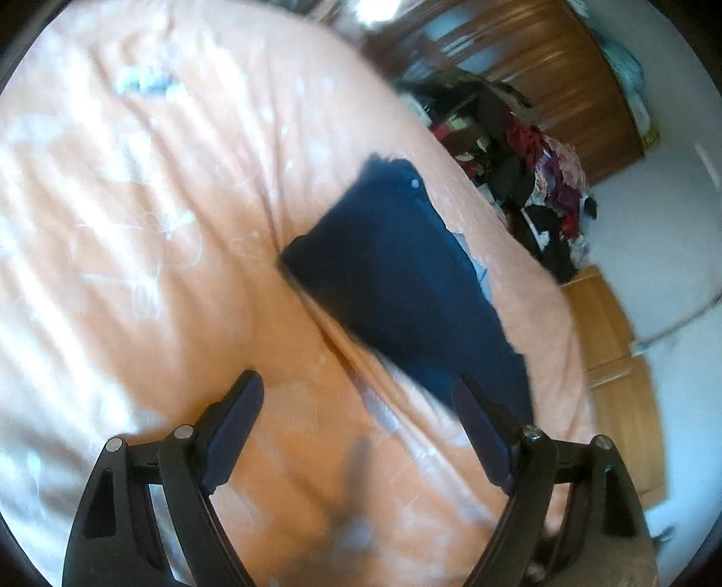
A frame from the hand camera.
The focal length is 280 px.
Query: What's the camera depth reading for point [499, 476]? In inches, please.
Result: Relative to the camera, point [499, 476] sits at a depth of 2.4 inches.
Query: What depth would a depth sensor at the camera report for point [311, 167]? In inches, please.
Result: The estimated depth of point [311, 167] from the camera is 8.6 inches.
Query: Depth difference? point [589, 318] vs. point [542, 371]. In inches, please.
Result: Seen from the camera, point [589, 318] lies further off than point [542, 371] by about 20.4 inches.
Query: If I drew a straight line from point [563, 155] to point [516, 91], how long would it be? In inches, please.
Result: Taking depth into account, point [563, 155] and point [516, 91] are 21.2 inches apart.
Query: Depth reading at point [563, 155]? In inches, please.
Result: In this image, the depth of point [563, 155] is roughly 53.2 inches.
Query: Point [552, 336] or point [516, 91]: which one is farther away from the camera?
Result: In this photo, of point [552, 336] and point [516, 91], the more distant one is point [516, 91].
Query: Estimate the real-world distance between point [552, 336] and point [311, 167]. In inches, please.
Result: The Euclidean distance from point [552, 336] to point [311, 167] measures 39.7 inches.
Query: What's the as-the-crow-flies distance from point [499, 476] to point [542, 371]? In inches, please.
Result: Taking depth into account, point [499, 476] and point [542, 371] are 31.3 inches apart.
